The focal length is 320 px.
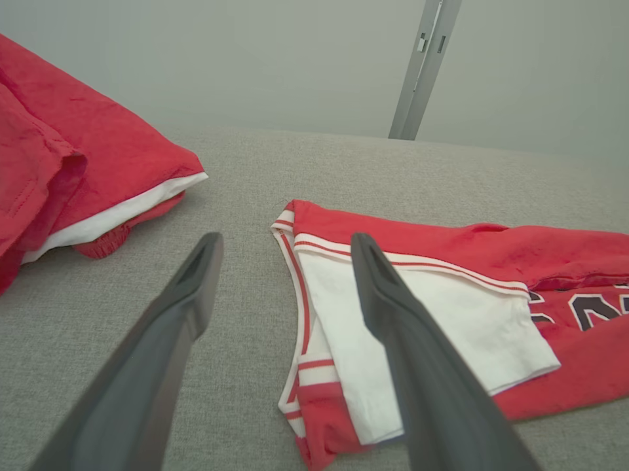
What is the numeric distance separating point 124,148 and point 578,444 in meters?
0.362

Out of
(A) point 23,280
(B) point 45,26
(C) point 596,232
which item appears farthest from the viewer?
(B) point 45,26

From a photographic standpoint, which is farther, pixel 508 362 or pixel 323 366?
pixel 508 362

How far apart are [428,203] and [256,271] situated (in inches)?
8.08

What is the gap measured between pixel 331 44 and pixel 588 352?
700 mm

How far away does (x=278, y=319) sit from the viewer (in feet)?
0.715

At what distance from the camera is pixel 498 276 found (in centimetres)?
24.6

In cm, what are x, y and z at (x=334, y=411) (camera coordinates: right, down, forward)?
(1.0, 9.1, 16.9)

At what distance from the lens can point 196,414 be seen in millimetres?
172

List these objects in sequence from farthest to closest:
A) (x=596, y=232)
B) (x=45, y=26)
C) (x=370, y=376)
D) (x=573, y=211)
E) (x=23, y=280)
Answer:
(x=45, y=26) → (x=573, y=211) → (x=596, y=232) → (x=23, y=280) → (x=370, y=376)

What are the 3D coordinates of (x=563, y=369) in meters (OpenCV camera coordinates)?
(0.151, 0.082, 0.210)

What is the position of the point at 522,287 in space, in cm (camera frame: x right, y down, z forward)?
(14.1, 3.6, 23.5)

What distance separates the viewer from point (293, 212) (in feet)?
0.869

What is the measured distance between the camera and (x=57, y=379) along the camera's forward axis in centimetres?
16.6

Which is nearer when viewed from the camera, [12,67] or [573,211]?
[12,67]

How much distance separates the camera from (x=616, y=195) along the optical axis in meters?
0.449

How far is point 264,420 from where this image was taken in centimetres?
17.7

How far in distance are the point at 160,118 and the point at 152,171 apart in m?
0.603

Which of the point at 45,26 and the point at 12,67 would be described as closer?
the point at 12,67

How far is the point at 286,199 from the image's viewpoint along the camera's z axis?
12.53 inches

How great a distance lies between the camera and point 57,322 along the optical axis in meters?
0.187

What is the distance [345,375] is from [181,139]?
1.227ft

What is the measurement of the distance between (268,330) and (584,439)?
20.3cm
